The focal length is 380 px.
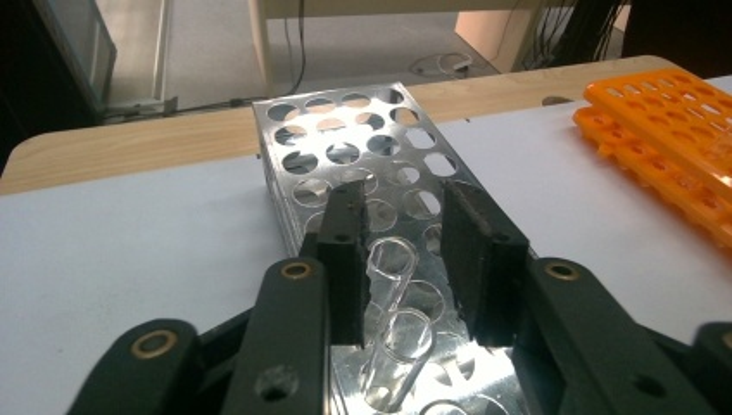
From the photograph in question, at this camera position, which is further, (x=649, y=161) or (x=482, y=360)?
(x=649, y=161)

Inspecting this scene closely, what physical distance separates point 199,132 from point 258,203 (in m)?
0.14

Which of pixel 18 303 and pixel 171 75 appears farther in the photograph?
pixel 171 75

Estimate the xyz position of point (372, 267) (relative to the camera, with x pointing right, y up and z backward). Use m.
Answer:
(0.003, -0.025, -0.156)

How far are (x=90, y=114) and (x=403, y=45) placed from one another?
1458 millimetres

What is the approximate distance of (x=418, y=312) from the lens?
0.14 metres

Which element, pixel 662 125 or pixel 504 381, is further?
pixel 662 125

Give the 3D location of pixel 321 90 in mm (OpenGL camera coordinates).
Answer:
(-190, 507, -1624)

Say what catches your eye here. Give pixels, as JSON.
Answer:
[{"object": "clear glass tube", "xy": [392, 260]}]

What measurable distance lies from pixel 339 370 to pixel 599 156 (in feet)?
1.05

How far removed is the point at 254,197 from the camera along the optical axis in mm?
277

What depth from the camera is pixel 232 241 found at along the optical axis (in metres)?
0.25

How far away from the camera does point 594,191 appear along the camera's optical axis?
308 millimetres

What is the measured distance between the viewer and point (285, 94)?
155.7cm

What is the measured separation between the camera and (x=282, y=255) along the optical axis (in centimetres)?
24.4

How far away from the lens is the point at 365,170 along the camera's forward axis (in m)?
0.20

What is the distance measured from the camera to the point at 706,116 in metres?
0.31

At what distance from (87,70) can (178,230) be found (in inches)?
57.25
